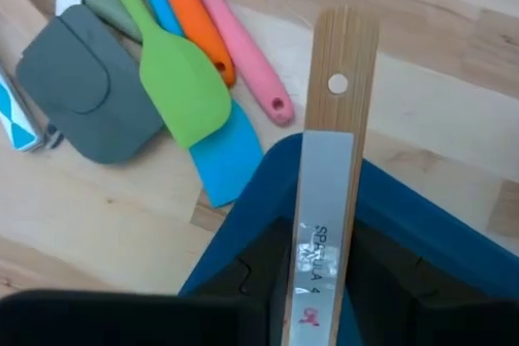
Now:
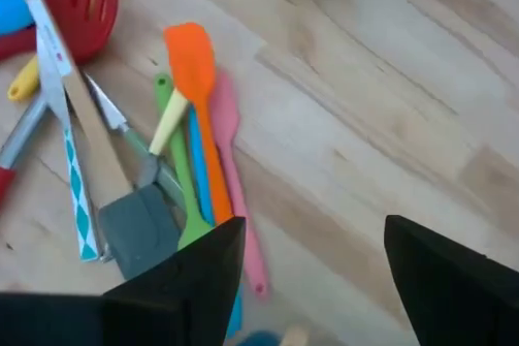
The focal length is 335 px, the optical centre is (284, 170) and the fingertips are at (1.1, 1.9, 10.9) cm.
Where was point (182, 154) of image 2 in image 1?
out of view
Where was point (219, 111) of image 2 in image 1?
out of view
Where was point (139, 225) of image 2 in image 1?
[76, 67]
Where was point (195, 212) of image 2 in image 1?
[149, 22]
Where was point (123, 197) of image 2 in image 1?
[40, 33]
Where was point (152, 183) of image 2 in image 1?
[77, 7]
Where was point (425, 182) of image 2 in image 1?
out of view
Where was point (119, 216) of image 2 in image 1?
[40, 58]
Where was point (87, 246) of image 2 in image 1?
[16, 126]
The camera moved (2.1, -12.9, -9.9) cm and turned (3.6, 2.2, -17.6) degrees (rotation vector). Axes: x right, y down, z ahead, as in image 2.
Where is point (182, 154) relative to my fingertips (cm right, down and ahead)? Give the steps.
In image 1: out of view, so can't triangulate
Estimated depth ≈ 30.3 cm
Right of the camera = (x - centre x) * depth / focal length = (182 - 284) * 30.3 / 335 = -9.2 cm
Down from the camera = (y - centre y) * depth / focal length = (154 - 170) * 30.3 / 335 = -1.4 cm
From the fingertips = (right, down, depth) - fingertips = (-9.2, -1.4, 30.3) - (1.1, 1.9, 10.9) = (-10.3, -3.3, 19.4) cm
Between the fingers? no
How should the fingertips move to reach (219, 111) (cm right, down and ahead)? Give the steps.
In image 1: out of view, so can't triangulate
Estimated depth ≈ 31.5 cm
Right of the camera = (x - centre x) * depth / focal length = (219 - 284) * 31.5 / 335 = -6.1 cm
Down from the camera = (y - centre y) * depth / focal length = (111 - 170) * 31.5 / 335 = -5.5 cm
From the fingertips = (right, down, depth) - fingertips = (-6.1, -5.5, 31.5) - (1.1, 1.9, 10.9) = (-7.2, -7.4, 20.6) cm
Between the fingers? no
